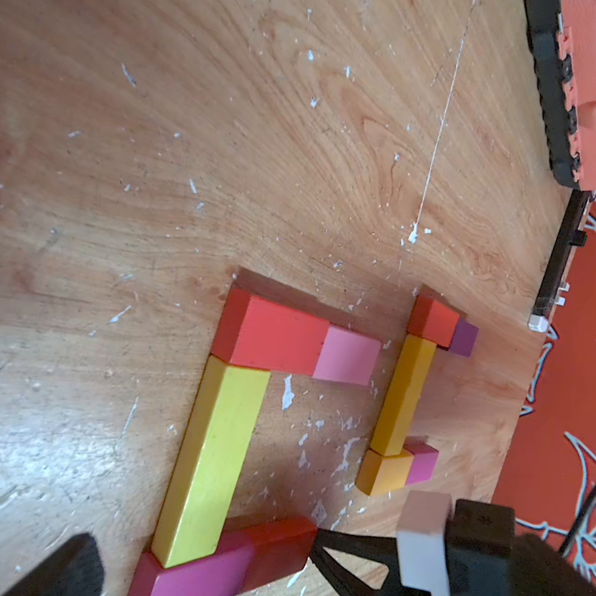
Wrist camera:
Q: If a reach ended at the magenta block at (x=468, y=333) instead of the long yellow bar at (x=231, y=390), which way must the arm go to fix it, left or right?
A: Left.
Q: Compared with the magenta block at (x=468, y=333), does the long yellow bar at (x=231, y=390) need the focus ring turned more toward infinity?
A: No.
Q: After releasing the long yellow bar at (x=231, y=390), which way in the camera image should the wrist move to get to the pink block at (x=347, y=359), left or right?
A: Right.
Q: If the magenta block at (x=468, y=333) tows the pink block at (x=347, y=359) behind it, which way is the pair heading in the image, right or left?
A: Right.
